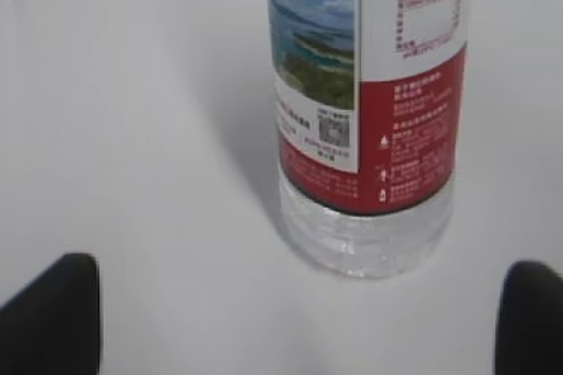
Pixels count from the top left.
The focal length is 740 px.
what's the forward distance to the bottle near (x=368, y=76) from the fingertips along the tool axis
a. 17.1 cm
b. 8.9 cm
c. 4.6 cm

b

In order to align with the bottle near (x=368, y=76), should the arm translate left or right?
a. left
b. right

b

